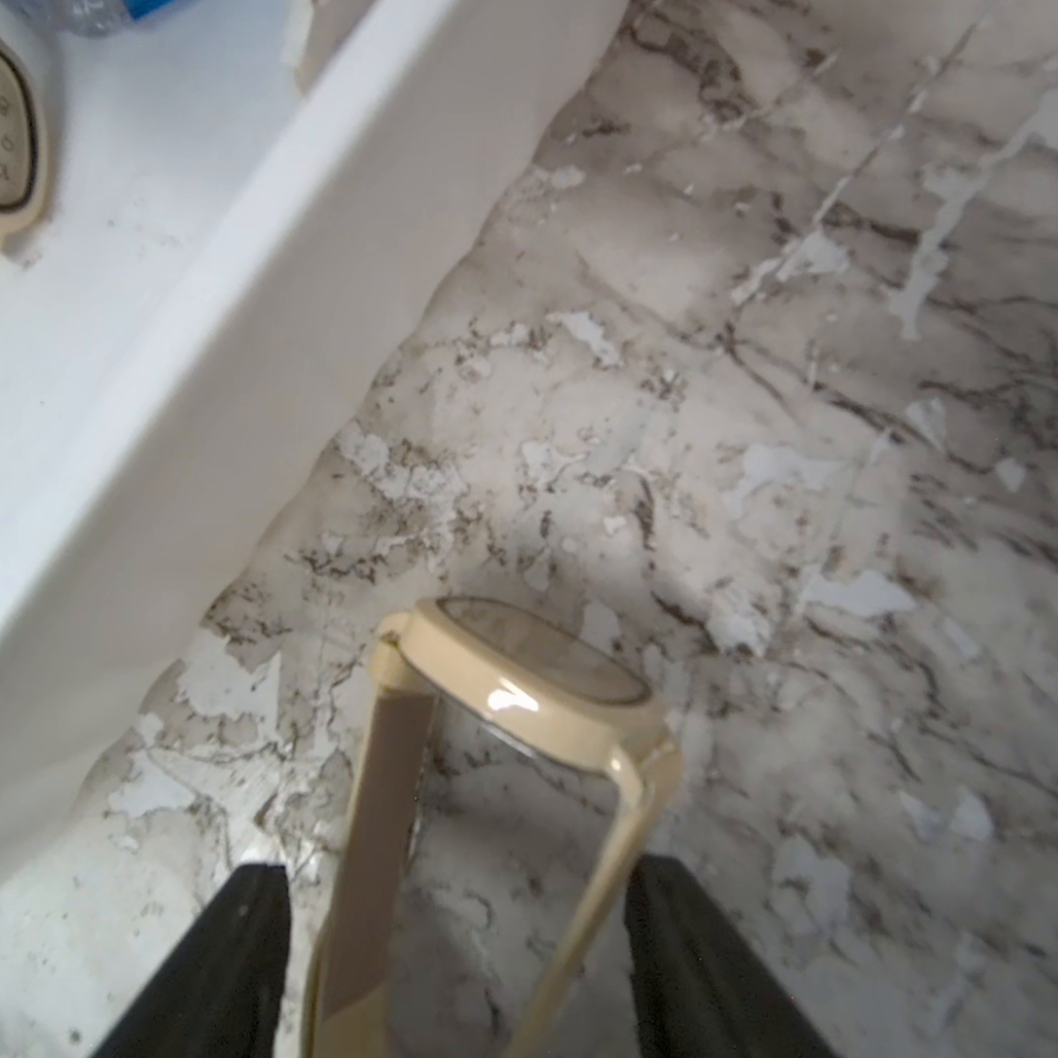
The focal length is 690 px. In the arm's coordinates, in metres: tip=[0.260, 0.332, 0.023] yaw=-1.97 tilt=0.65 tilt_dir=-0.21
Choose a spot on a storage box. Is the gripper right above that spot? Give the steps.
Storage box: at (84, 499)
Going straight down, the gripper lands at: (451, 872)
Offset right in the picture: about -0.023 m
Offset up in the picture: about 0.045 m
Picture right, in the arm's axes = (cos(yaw), sin(yaw)) = (cos(-1.97), sin(-1.97)) = (-0.389, -0.921)
Picture up, in the arm's axes = (-sin(yaw), cos(yaw)) = (0.921, -0.389)
Move = offset right * picture right + offset up * picture up = -0.023 * (-0.389, -0.921) + 0.045 * (0.921, -0.389) = (0.050, 0.004) m
Goal = tip + move = (0.260, 0.332) + (0.050, 0.004) = (0.310, 0.336) m
Distance to move = sqrt(0.050^2 + 0.004^2) = 0.050 m
Lined up (within 0.02 m)? 0.050 >= 0.02, so no
